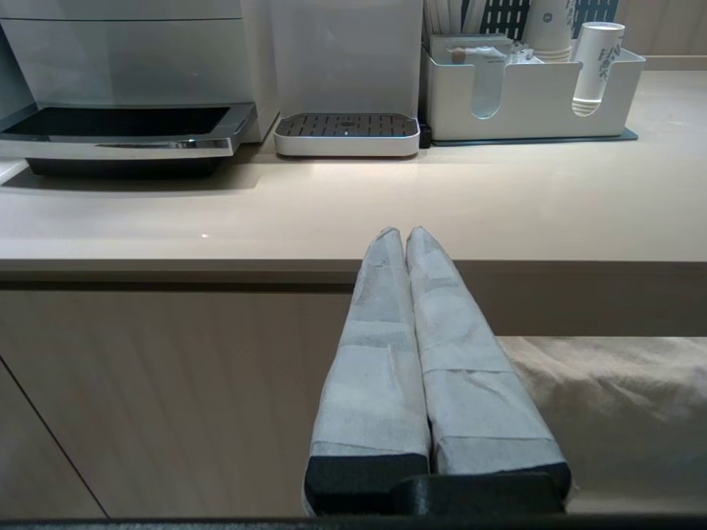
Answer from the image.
Give me the range from the camera to the surface at (x=526, y=287). Measure in centimeters. Digits only.
44.9
Give me the range from the camera to the surface at (x=31, y=269). Measure in centimeters. Digits only.
46.0
Give me the range from the camera to the surface at (x=367, y=124). Measure in centimeters. Digits only.
64.7
Give me the range from the camera to the surface at (x=540, y=387). Measure in centimeters. Digits only.
72.7
Give me the range from the camera to the surface at (x=311, y=292). Measure in centimeters. Digits only.
45.8
